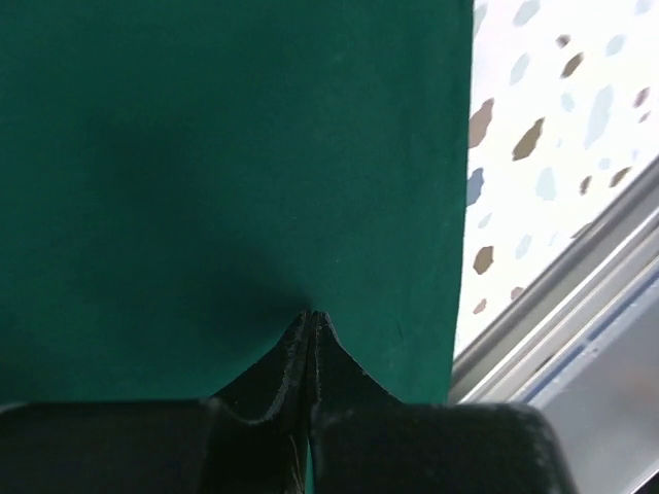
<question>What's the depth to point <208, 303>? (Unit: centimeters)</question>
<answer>About 13.5 cm from the camera.</answer>
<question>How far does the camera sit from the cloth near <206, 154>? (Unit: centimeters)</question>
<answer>Estimated at 11.3 cm.</answer>
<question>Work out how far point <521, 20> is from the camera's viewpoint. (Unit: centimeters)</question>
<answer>Looks like 13.8 cm.</answer>
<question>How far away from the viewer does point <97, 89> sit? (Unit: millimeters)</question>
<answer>95 mm from the camera.</answer>
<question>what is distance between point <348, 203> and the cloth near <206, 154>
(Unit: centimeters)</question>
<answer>About 5.1 cm apart.</answer>
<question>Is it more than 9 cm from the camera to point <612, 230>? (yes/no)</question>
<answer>yes</answer>
